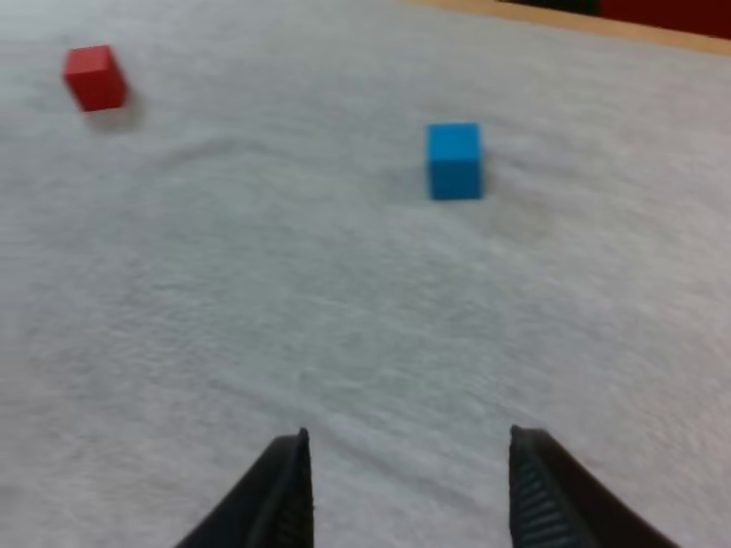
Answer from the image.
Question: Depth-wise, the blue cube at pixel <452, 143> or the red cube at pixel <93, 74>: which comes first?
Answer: the blue cube

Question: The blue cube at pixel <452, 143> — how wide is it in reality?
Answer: 37 millimeters

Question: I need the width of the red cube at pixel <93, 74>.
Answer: 48 millimeters

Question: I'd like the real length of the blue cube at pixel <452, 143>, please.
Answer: 54 millimeters

